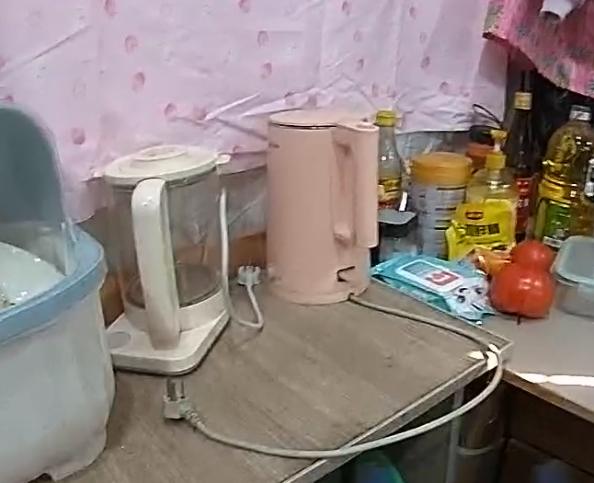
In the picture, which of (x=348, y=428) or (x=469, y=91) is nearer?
(x=348, y=428)

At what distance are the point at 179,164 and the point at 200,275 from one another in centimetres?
13.2

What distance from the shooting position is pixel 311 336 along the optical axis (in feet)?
2.263

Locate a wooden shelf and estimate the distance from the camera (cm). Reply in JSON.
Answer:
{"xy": [314, 384], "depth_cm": 59.2}

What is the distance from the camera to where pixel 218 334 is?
2.300 feet

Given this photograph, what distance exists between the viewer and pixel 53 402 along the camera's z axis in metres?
0.427

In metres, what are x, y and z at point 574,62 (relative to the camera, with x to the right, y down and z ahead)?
(0.524, -0.379, 0.997)

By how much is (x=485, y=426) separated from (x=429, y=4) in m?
0.757

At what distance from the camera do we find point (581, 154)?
0.865 metres

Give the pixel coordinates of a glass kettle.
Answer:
(167,267)

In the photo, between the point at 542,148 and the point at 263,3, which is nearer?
the point at 263,3

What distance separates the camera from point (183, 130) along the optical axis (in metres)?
0.743

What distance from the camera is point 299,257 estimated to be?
0.756 metres

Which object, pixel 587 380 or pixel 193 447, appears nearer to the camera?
pixel 193 447

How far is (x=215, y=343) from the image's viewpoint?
0.682 meters

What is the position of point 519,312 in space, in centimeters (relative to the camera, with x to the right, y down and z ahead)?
(31.1, 9.7, 74.8)

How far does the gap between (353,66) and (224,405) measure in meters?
0.574

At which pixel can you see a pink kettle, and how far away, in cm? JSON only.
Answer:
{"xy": [324, 221], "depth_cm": 72.8}

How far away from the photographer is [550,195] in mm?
918

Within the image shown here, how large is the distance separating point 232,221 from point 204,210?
198mm
